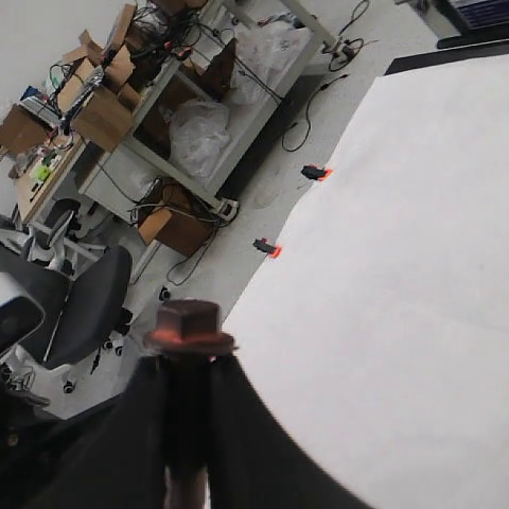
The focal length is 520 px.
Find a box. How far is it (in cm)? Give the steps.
Position in the image: (177, 230)
Edge pixels: (147, 197), (198, 248)
Apparent size = √((198 - 147)² + (248 - 197)²) = 72 px
Actual size ≈ 41.6 cm
Depth = focal length × actual size / apparent size = 520 × 41.6 / 72 = 300.4 cm
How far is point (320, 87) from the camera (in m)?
2.797
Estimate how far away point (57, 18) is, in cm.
380.5
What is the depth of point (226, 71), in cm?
320.8
